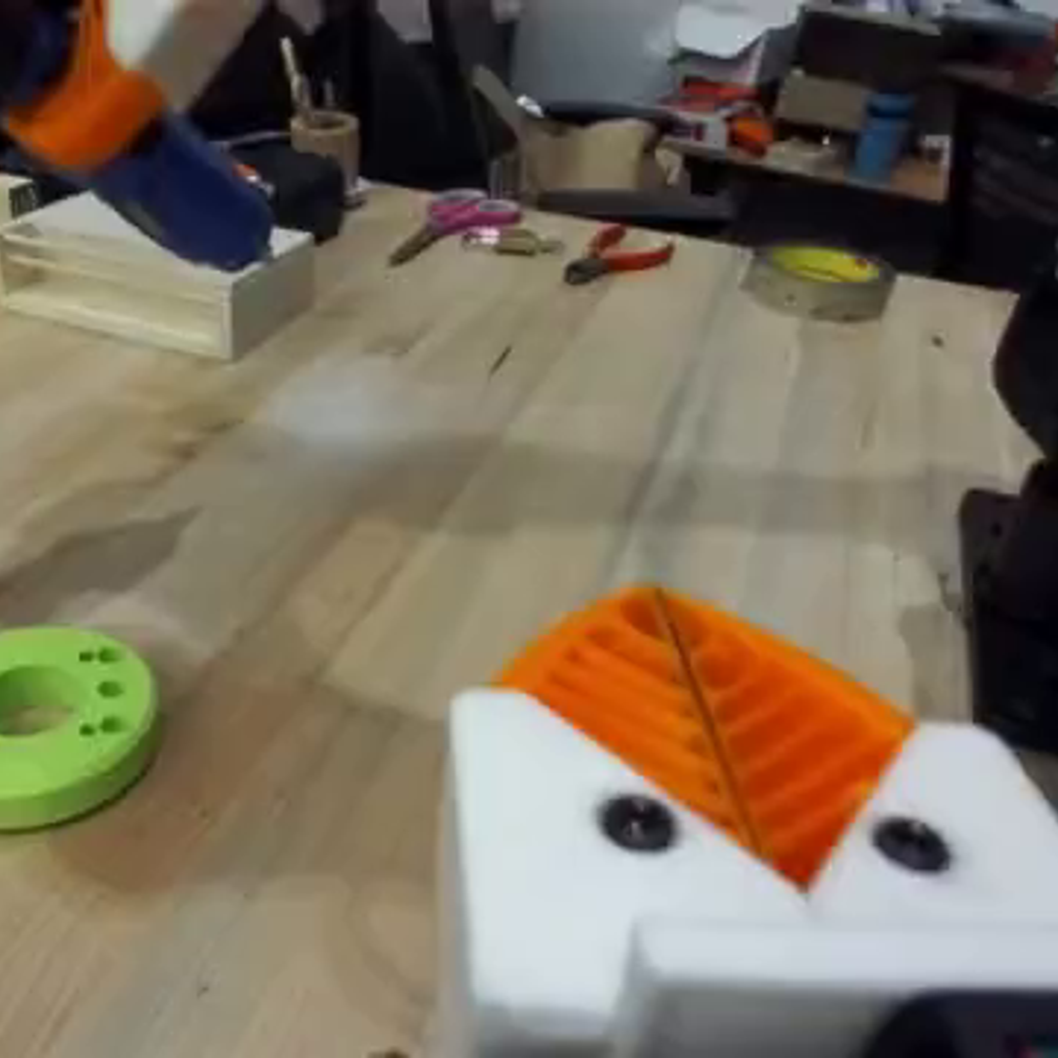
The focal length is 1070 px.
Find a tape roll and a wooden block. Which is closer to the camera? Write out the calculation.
Tape roll: at (830, 283), depth ≈ 78.0 cm
Wooden block: at (77, 268), depth ≈ 70.6 cm
Comparison: 70.6 < 78.0
Closer: wooden block
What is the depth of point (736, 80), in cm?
240.6
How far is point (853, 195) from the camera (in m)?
2.261
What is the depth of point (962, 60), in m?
2.152
